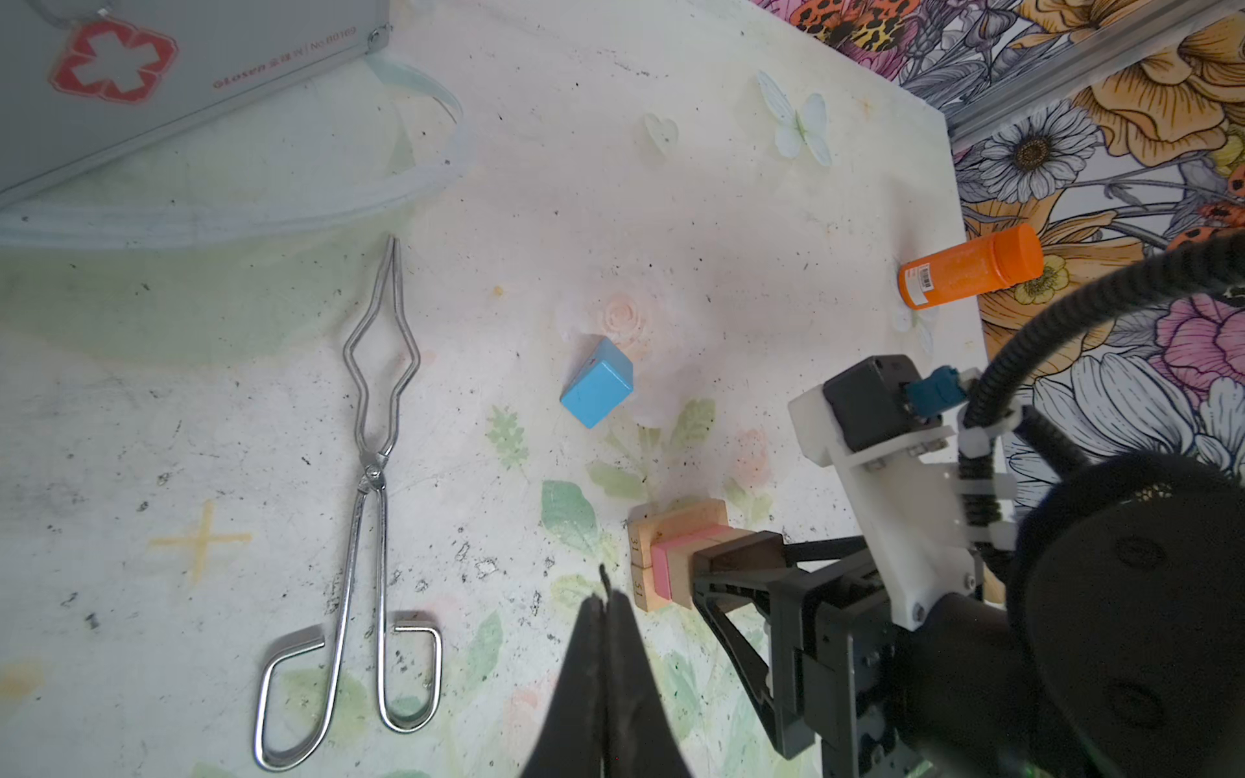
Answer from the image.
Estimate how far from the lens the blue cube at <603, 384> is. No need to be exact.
The blue cube at <603, 384> sits about 27 centimetres away.
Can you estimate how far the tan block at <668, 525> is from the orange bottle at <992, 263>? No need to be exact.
That's roughly 41 centimetres.
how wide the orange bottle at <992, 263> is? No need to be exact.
Around 5 centimetres, I'd say.
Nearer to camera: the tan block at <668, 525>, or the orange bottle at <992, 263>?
The tan block is closest.
